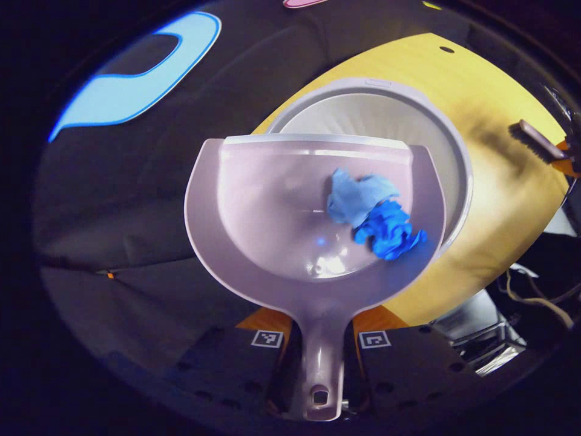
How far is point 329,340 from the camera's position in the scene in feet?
0.294

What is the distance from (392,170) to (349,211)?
0.061 metres

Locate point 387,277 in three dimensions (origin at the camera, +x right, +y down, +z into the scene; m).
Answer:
(0.069, 0.050, 0.122)

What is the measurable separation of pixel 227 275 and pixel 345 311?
3.24 inches

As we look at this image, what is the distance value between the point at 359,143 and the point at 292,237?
0.107 metres

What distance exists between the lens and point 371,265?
142mm

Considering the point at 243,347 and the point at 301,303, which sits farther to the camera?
the point at 301,303

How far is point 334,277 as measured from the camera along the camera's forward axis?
0.144m

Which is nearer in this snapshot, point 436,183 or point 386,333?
point 386,333

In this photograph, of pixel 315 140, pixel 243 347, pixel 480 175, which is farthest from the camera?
pixel 480 175

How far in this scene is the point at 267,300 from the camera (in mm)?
116

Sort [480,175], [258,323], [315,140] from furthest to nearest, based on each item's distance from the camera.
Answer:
[480,175], [315,140], [258,323]

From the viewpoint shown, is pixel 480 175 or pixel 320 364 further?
pixel 480 175

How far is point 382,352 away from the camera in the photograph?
0.178 ft

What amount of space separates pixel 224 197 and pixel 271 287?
0.095m

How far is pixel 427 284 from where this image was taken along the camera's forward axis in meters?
0.325

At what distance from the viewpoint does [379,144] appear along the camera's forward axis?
5.69 inches

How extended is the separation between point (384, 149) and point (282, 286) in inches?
6.06

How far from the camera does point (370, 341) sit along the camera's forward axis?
0.064 metres

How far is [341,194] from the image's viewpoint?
147mm

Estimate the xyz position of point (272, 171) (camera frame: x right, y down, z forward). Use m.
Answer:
(-0.017, -0.045, 0.161)

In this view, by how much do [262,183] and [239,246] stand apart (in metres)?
0.063

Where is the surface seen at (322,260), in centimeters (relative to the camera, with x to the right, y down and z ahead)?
(2.5, 3.8, 14.9)
